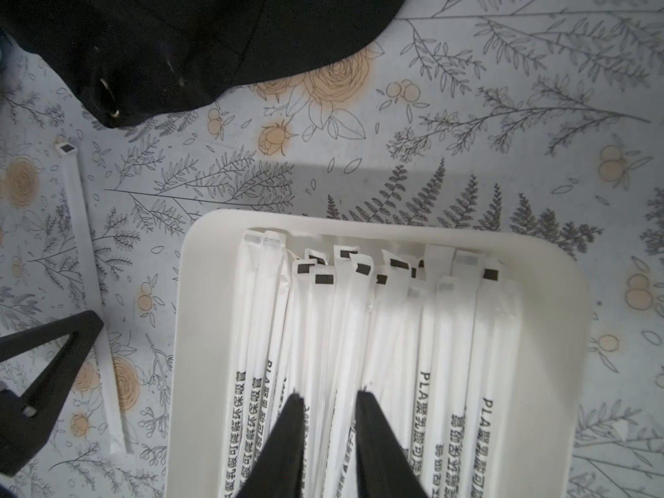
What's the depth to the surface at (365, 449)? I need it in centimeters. 7.1 centimeters
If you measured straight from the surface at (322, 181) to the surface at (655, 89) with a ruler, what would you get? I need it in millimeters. 166 millimeters
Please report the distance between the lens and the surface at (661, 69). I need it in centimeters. 13.2 centimeters
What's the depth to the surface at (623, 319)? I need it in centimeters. 13.7 centimeters
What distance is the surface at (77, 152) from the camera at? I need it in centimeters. 21.7 centimeters
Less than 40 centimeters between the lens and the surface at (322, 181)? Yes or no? yes
